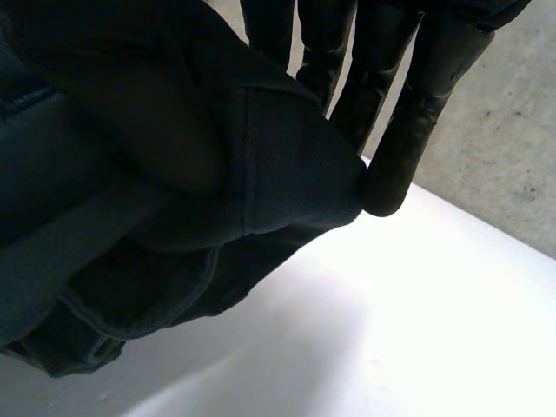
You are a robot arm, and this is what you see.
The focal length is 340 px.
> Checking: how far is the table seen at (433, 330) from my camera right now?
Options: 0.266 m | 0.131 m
0.266 m
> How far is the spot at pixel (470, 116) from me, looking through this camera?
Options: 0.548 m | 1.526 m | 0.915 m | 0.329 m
0.548 m
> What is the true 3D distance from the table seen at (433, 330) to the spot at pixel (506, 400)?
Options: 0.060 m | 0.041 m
0.060 m
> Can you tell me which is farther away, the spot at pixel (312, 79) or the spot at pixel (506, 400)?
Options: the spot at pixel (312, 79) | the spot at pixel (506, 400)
the spot at pixel (506, 400)
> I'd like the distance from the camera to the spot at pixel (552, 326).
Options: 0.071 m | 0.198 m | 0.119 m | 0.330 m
0.330 m
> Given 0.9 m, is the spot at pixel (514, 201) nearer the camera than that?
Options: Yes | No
Yes
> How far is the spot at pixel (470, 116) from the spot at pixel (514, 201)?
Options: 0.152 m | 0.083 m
0.152 m
